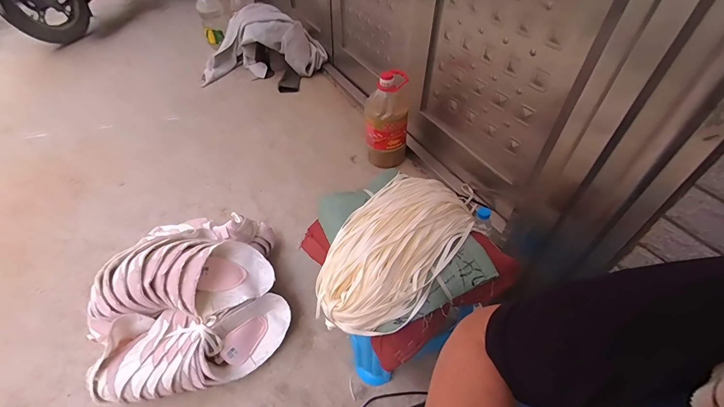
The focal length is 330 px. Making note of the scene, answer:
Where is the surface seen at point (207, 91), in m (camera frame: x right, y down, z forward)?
(-0.853, -0.620, 1.839)

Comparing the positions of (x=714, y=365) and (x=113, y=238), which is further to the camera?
(x=113, y=238)

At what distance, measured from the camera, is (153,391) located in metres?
0.699

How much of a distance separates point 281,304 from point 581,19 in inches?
37.10

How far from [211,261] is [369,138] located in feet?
2.406

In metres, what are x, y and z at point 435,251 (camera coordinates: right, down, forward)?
(0.136, 0.089, 0.622)

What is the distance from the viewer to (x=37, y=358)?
2.783 ft

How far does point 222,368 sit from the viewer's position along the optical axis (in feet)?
2.516

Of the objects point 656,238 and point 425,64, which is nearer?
point 656,238

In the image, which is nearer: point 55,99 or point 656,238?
point 656,238

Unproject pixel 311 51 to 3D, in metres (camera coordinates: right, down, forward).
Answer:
(-0.293, -0.887, 1.943)

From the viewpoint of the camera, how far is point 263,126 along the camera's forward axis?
5.197ft

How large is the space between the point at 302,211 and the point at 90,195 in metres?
0.819

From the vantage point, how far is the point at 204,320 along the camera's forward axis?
2.439 ft

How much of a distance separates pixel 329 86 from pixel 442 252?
1.443m

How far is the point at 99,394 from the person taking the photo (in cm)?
68.9

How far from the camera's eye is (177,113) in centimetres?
161.1

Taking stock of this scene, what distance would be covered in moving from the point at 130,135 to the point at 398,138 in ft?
3.988

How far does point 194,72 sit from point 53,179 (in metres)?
0.971

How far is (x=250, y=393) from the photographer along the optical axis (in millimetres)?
773

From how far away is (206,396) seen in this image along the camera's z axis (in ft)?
2.540

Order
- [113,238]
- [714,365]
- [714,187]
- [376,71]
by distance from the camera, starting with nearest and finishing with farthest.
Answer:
1. [714,365]
2. [714,187]
3. [113,238]
4. [376,71]

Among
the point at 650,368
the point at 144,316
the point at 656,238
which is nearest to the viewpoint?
the point at 650,368
